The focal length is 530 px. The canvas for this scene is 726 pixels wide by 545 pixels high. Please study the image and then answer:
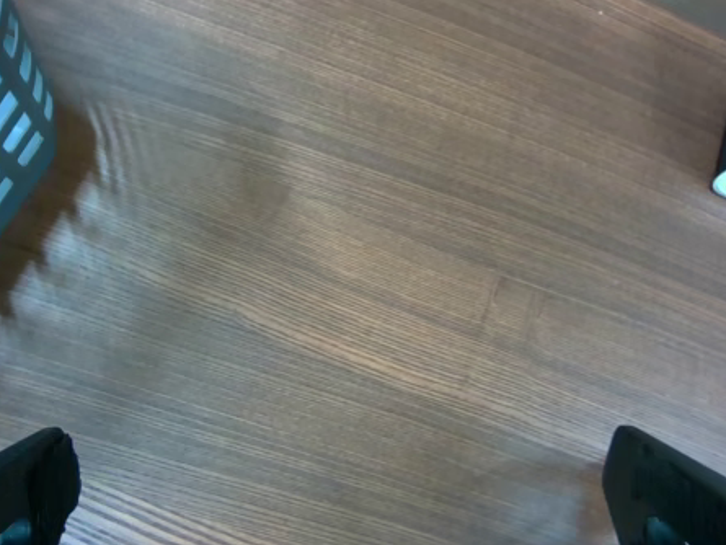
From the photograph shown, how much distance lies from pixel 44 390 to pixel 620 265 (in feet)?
1.344

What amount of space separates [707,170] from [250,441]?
0.414 metres

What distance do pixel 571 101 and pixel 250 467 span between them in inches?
14.31

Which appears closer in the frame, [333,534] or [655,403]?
[333,534]

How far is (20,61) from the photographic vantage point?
0.795ft

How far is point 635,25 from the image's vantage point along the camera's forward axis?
452mm

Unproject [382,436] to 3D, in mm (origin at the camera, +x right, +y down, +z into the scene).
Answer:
(13, 108, 352)

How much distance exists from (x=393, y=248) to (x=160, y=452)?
20.2 cm

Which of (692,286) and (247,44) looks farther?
(692,286)

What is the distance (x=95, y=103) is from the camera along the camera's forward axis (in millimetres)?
352

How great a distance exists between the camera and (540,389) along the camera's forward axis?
380 millimetres

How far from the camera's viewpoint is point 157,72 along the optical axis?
364mm

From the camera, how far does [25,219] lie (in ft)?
1.082

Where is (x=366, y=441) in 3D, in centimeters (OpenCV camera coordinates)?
(0.2, 11.1, 34.9)

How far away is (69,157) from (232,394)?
190 millimetres

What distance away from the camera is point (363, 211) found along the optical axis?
376 millimetres

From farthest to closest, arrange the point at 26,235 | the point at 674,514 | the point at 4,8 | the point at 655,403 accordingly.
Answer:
the point at 655,403 → the point at 26,235 → the point at 4,8 → the point at 674,514

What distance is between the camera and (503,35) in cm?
42.5

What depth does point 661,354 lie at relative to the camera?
40.3cm

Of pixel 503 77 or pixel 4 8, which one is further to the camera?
pixel 503 77

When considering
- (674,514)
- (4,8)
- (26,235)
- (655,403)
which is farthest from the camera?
(655,403)

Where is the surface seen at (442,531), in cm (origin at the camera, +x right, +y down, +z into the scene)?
(5.2, 17.0, 34.9)

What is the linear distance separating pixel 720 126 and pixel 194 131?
42.5 centimetres
